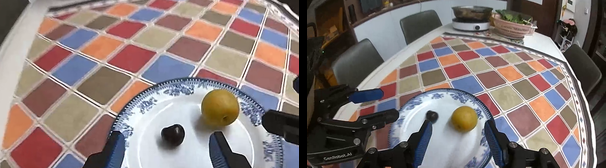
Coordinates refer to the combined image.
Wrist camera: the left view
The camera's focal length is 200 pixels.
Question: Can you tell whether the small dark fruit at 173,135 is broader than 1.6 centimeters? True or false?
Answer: True

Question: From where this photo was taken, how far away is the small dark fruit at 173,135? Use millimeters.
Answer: 228

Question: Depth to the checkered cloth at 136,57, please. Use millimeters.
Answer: 361

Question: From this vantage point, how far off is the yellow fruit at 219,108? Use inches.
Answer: 9.2

